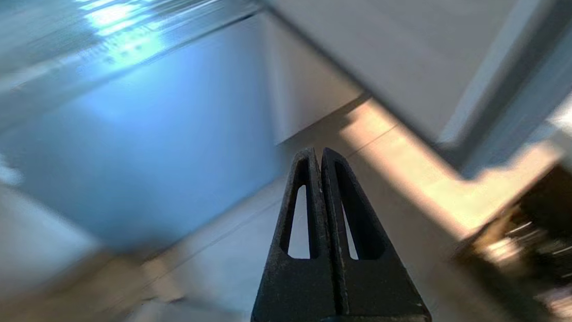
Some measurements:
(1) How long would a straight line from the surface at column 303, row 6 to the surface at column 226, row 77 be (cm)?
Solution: 38.2 cm.
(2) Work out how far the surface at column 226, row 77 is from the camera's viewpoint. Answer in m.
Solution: 0.788 m.
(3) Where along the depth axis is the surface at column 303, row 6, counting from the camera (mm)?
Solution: 441 mm.
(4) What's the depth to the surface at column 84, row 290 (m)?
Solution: 1.108 m.
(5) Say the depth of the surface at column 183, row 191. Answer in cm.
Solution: 97.4 cm.
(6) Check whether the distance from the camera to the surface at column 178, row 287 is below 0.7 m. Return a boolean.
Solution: False
